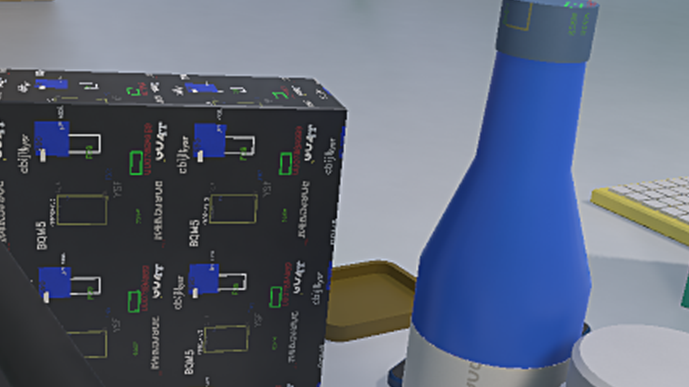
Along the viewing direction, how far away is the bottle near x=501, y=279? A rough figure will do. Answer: 31 centimetres.
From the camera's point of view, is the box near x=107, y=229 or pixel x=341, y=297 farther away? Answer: Pixel x=341, y=297.
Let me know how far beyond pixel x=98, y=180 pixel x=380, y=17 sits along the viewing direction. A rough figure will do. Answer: 137 centimetres.
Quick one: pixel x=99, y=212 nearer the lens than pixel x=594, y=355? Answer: Nope.
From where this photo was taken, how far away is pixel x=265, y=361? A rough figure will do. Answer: 49 centimetres.
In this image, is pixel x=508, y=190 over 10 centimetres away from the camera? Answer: Yep.
